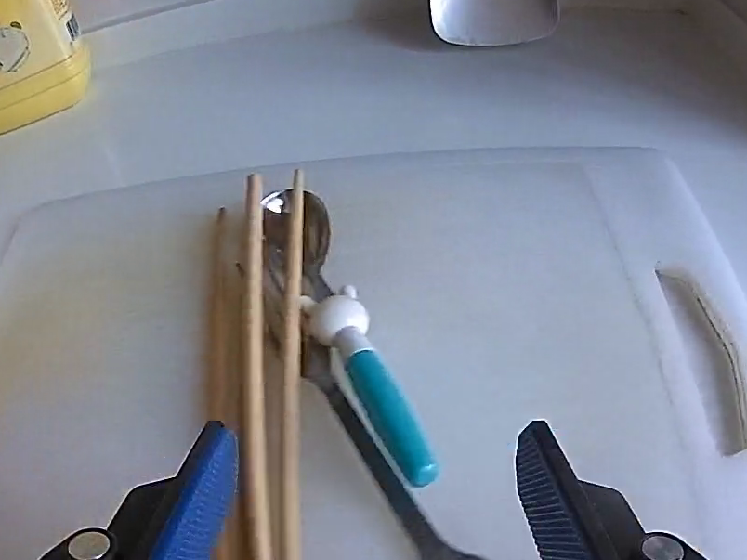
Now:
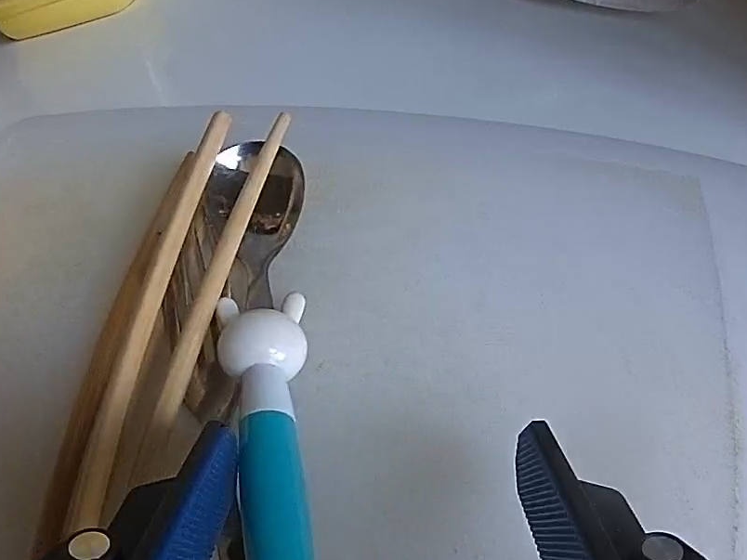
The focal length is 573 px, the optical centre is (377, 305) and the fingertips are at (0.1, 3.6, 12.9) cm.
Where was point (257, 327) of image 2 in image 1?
[334, 306]
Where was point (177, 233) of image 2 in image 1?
[257, 263]
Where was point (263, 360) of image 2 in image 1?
[346, 324]
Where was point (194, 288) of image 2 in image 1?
[278, 302]
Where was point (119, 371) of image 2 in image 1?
[249, 374]
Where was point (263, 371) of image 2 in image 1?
[349, 330]
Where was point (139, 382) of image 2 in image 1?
[263, 379]
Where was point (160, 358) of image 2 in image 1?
[269, 357]
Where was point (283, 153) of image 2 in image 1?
[308, 195]
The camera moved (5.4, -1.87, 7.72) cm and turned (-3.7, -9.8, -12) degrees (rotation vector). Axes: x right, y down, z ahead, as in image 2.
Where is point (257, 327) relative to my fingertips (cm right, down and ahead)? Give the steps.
Same point in image 1: (334, 306)
Lens distortion: small
Corrected for the turn = (334, 306) rotated by (3.7, 9.8, 12) degrees = (436, 270)
Shift in x = 436 - 257 = 179 px
Pixels from centre = 436 - 377 = 59 px
Depth = (focal length * move right - pixels from centre * move ahead) / shift = (573 * 5.4 - 59 * 7.72) / 179 = (3094.2 - 455.48) / 179 = 2638.72 / 179 = 14.7 cm
Right of the camera = (x - centre x) * depth / focal length = (257 - 377) * 14.7 / 573 = -3.1 cm
Down from the camera = (y - centre y) * depth / focal length = (327 - 305) * 14.7 / 573 = 0.6 cm
From the fingertips = (right, down, depth) - fingertips = (-3.1, 0.6, 14.7) - (0.1, 3.6, 12.9) = (-3.2, -3.0, 1.8) cm
Would the fingertips close on that exact spot? no
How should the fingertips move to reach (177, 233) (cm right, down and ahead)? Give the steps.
Same point in image 1: (257, 263)
Lens distortion: small
Corrected for the turn = (257, 263) rotated by (3.7, 9.8, 12) degrees = (370, 213)
Shift in x = 370 - 177 = 193 px
Pixels from centre = 370 - 377 = -7 px
Depth = (focal length * move right - pixels from centre * move ahead) / shift = (573 * 5.4 - (-7) * 7.72) / 193 = (3094.2 - (-54.04)) / 193 = 3148.24 / 193 = 16.3 cm
Right of the camera ~ -6.0 cm
Down from the camera ~ -2.2 cm
From the fingertips = (right, down, depth) - fingertips = (-6.0, -2.2, 16.3) - (0.1, 3.6, 12.9) = (-6.1, -5.8, 3.4) cm
Would the fingertips close on that exact spot? no
